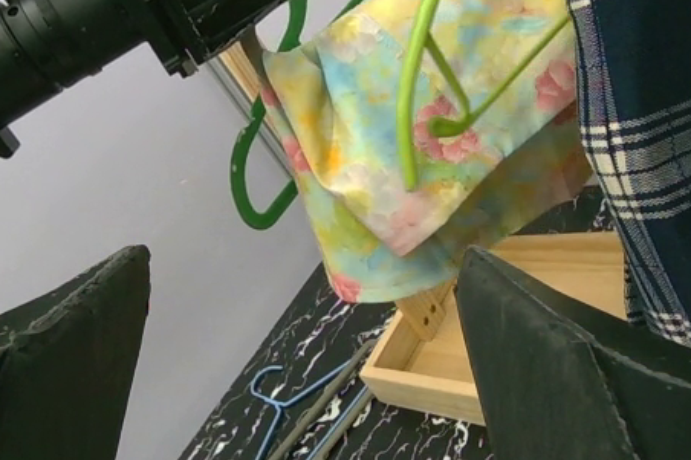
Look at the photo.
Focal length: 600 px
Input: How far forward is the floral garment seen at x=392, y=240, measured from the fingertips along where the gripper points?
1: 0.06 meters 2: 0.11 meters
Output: 2
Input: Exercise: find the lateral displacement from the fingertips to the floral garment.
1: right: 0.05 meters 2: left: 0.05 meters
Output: 1
